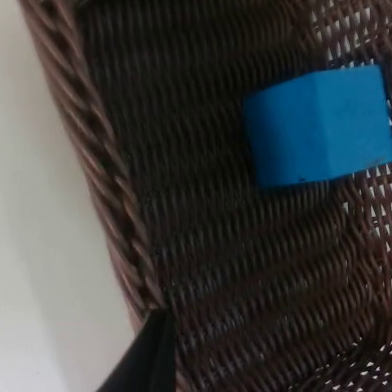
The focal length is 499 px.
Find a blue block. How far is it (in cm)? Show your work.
Position in the image: (316, 127)
Edge pixels: (310, 73), (334, 179)
Size in the image = sqrt((334 - 310)^2 + (179 - 73)^2) = 109 px
Actual size: about 4.9 cm
Depth = focal length * actual size / size in the image = 499 * 4.9 / 109 = 22.4 cm
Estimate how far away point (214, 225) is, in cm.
26.5
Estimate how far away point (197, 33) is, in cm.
26.8
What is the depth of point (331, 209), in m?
0.30
